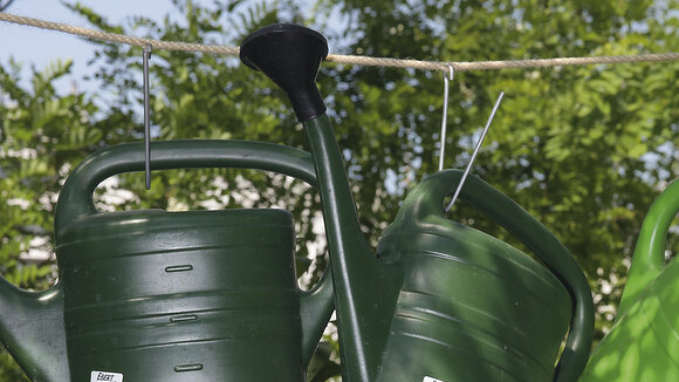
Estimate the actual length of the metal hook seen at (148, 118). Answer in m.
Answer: Probably 0.147 metres.
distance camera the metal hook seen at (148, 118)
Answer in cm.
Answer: 175.0 centimetres, roughly.
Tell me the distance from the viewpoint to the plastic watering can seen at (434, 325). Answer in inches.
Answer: It's roughly 68.9 inches from the lens.
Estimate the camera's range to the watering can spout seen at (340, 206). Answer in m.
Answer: Roughly 1.762 metres.
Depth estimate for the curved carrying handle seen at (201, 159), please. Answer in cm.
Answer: 181.5 centimetres or so.
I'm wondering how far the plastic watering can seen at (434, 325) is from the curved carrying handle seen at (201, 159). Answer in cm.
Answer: About 30.2 centimetres.
